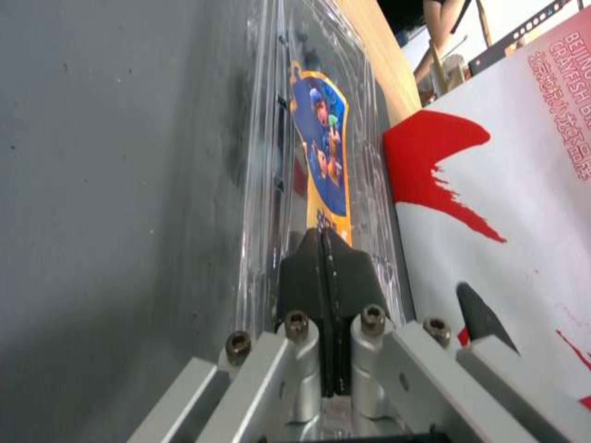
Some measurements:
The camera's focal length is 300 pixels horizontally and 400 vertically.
Question: What's the distance to the spot at [527, 243] from the camera position?
Answer: 22.3 cm

Question: What's the depth of the spot at [557, 79] in this frame?
Answer: 24.0 cm

Question: Where along the depth axis is the spot at [62, 62], counting from the camera?
Answer: 9.4 cm

Question: I'd like to know the distance between the spot at [527, 243] and the spot at [260, 133].
Answer: 20.8 cm

